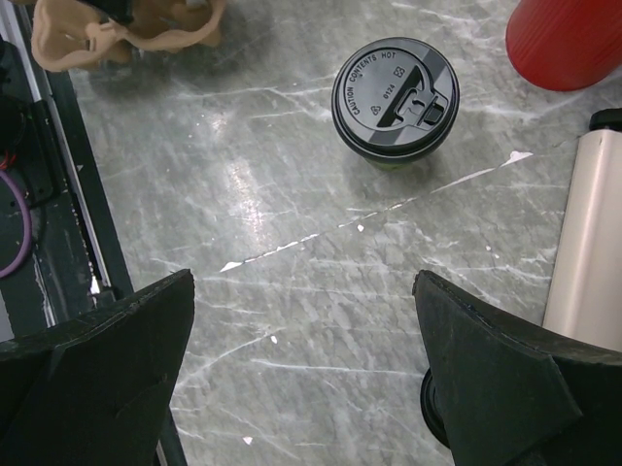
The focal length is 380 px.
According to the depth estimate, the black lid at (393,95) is 26.6cm from the camera.
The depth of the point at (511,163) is 35.9cm.
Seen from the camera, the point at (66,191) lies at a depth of 43.5cm.
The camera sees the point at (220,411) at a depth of 39.4cm.
